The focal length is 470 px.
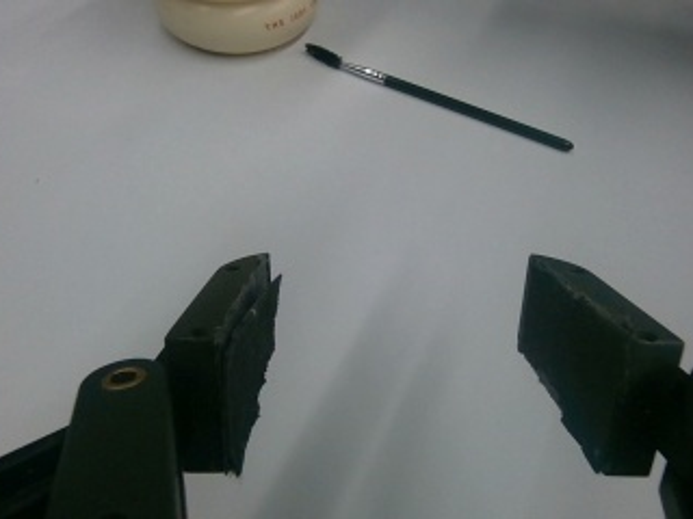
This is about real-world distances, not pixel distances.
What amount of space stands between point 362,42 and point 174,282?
0.651 ft

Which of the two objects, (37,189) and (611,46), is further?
(611,46)

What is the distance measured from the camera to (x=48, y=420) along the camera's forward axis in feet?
0.557

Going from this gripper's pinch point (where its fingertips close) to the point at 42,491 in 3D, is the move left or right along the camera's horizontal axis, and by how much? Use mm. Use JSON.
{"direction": "left", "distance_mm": 52}

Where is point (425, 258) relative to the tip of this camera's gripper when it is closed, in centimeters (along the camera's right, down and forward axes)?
(2.3, -0.7, 10.2)

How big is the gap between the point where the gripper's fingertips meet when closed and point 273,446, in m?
0.091

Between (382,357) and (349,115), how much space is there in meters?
0.143

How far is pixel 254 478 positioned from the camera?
162 mm

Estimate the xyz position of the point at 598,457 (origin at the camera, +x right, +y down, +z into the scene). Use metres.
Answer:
(0.041, 0.032, 0.076)

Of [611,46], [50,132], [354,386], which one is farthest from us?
[611,46]

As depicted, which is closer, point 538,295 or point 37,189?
point 538,295

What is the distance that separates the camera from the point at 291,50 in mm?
293

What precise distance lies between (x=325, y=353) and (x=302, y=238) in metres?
0.057

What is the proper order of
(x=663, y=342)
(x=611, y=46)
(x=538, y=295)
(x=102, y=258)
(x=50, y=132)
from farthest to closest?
(x=611, y=46), (x=50, y=132), (x=102, y=258), (x=538, y=295), (x=663, y=342)

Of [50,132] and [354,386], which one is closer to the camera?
[354,386]

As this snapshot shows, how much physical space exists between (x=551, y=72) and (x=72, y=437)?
321 mm

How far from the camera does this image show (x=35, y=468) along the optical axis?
62 mm

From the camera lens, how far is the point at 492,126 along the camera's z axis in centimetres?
26.4

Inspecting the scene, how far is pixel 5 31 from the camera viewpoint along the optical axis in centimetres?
29.1

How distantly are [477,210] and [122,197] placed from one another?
17.2cm

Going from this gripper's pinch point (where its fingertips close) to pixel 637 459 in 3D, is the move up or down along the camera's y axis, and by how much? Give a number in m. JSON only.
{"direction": "down", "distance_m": 0.025}

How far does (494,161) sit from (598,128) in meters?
0.073

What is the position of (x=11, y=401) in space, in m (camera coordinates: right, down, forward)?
(-0.123, 0.052, 0.173)

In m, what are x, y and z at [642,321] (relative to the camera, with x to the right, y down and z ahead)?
(0.047, 0.010, 0.074)

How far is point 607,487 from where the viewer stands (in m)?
0.165

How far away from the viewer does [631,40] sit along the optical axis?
31.9cm

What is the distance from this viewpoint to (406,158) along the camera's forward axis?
0.247 metres
